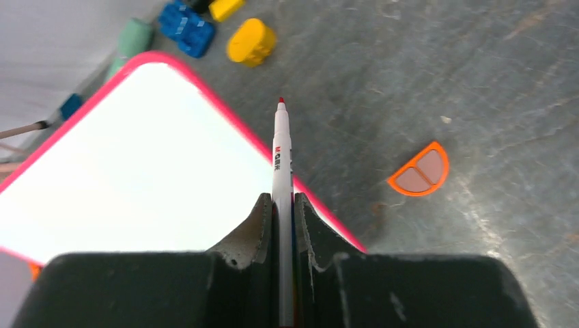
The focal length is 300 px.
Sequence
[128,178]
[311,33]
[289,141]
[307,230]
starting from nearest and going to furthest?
[307,230]
[289,141]
[128,178]
[311,33]

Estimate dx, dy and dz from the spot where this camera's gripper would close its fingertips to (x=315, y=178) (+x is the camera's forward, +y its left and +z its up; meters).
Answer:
(0.240, -0.037, -0.001)

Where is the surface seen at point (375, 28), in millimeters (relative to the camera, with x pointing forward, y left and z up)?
(345, -103, 161)

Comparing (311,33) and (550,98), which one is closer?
(550,98)

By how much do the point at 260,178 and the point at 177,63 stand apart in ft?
0.38

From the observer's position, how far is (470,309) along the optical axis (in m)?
0.03

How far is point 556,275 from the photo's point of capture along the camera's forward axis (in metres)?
0.28

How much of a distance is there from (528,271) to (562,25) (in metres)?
0.24

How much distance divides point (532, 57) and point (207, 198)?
344 millimetres

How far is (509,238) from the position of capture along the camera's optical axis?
0.972ft

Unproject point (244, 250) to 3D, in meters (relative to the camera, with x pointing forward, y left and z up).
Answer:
(0.077, 0.011, -0.022)

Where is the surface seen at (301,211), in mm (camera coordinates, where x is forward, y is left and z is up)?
(112, -5, -18)

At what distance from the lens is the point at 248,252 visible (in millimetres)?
76

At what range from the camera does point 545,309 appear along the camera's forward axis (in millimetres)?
287

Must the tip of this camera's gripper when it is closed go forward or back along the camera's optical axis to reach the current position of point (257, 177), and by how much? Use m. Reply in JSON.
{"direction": "forward", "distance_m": 0.106}

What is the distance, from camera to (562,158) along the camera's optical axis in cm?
27.5

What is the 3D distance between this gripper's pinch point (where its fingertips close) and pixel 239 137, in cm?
8.8

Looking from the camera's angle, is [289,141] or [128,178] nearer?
[289,141]

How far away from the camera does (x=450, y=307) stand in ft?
0.10

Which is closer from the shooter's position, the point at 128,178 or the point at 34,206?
the point at 128,178

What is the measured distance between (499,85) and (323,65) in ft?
0.63

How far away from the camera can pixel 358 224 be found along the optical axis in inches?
14.40

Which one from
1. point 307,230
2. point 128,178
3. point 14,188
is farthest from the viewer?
point 14,188

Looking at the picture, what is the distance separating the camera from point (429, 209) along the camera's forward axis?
0.33 m

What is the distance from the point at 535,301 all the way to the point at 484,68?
23.7 cm

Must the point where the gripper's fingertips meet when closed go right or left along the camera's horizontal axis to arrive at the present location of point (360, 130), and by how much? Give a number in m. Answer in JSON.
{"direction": "right", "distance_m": 0.090}

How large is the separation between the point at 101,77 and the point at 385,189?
582 millimetres
